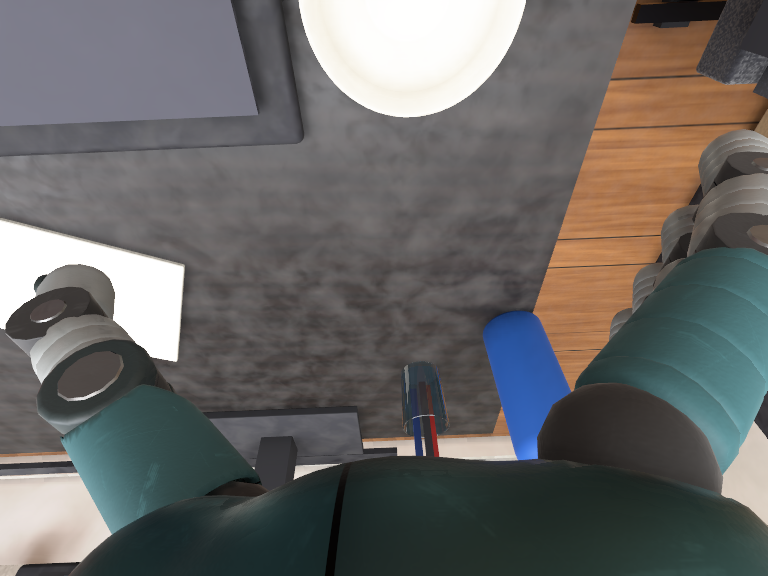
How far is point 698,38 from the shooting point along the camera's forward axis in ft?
3.177

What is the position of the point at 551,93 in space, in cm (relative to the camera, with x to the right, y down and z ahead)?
(15.1, -17.5, 34.9)

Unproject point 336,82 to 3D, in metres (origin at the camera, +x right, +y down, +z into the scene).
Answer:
(-0.035, -0.152, 0.287)

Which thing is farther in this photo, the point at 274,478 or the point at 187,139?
the point at 274,478

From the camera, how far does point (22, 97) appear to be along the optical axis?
307 millimetres

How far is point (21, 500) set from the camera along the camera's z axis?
2.240 m

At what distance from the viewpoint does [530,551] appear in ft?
0.099

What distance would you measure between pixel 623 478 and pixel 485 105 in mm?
374

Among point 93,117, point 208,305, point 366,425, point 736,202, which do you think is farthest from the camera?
point 366,425

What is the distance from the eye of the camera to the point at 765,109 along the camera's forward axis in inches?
42.97

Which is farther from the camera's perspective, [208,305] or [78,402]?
[208,305]

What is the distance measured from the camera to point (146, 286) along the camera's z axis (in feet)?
1.580

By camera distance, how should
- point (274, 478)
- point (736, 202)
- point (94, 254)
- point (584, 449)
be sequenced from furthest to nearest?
point (274, 478)
point (94, 254)
point (736, 202)
point (584, 449)

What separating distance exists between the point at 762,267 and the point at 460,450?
98.83 inches

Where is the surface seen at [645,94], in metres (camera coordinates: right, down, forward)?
(0.711, -0.526, 1.055)

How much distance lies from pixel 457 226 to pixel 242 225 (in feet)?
0.796

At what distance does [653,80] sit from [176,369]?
131.4 cm

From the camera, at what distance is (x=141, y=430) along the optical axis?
7.8 centimetres

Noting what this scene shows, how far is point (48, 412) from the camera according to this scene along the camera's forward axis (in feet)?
0.271

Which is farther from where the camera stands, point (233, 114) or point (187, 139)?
point (187, 139)

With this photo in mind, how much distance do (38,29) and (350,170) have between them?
0.824 ft

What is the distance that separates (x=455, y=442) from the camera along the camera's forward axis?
237.3 centimetres

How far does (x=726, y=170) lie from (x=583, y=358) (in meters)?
2.021
